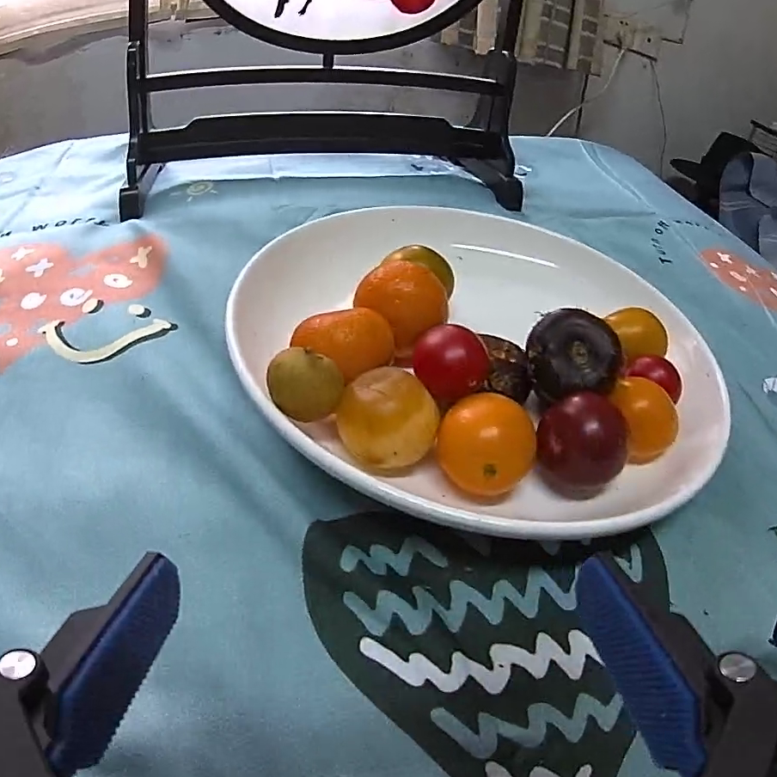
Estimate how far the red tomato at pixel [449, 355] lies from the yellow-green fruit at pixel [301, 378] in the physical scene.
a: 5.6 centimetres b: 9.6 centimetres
a
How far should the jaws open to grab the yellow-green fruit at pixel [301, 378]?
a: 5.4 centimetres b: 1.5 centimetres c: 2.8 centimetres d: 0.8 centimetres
c
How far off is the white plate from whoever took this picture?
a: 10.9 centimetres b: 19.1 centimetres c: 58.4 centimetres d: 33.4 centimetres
d
